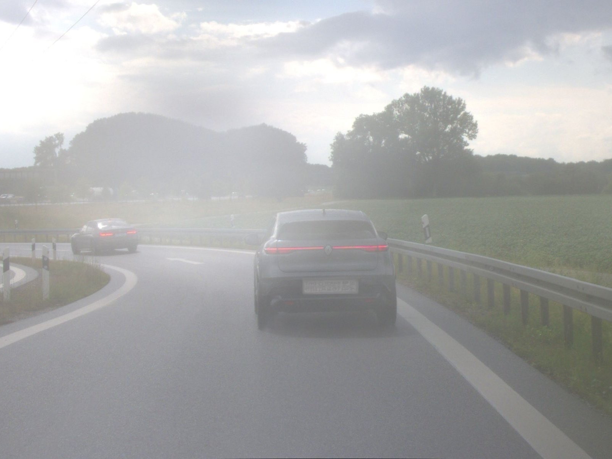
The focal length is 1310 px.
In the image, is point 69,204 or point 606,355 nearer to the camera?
point 606,355

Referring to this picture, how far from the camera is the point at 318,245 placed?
1544 centimetres

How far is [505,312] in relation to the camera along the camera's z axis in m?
18.5

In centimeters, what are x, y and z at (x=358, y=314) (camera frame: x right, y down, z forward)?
(62, 100, 1540)

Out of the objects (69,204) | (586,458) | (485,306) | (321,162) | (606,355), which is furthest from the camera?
(69,204)

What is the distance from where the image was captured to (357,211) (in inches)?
607

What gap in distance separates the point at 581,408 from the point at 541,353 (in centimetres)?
363

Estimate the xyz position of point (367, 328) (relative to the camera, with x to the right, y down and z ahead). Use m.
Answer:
(0.73, 1.16, 15.44)

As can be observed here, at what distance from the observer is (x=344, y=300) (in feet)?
50.5

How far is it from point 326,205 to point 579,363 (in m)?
4.14

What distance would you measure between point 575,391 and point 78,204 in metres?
15.9

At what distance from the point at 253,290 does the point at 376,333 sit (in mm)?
1535

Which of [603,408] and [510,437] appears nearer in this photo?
[510,437]

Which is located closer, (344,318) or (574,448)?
(574,448)

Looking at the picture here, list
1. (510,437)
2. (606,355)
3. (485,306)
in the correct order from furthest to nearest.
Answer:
(485,306) > (606,355) > (510,437)

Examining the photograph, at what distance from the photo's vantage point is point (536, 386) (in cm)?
1085

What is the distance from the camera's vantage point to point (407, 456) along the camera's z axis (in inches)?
316

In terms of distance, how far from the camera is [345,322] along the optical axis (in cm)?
1539

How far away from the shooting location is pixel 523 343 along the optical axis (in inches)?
567

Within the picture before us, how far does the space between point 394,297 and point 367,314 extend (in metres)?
0.38

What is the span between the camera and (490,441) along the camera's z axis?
8.70 m

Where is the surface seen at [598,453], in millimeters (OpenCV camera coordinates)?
(1765, 1343, 7884)

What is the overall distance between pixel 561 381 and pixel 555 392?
37.1 inches
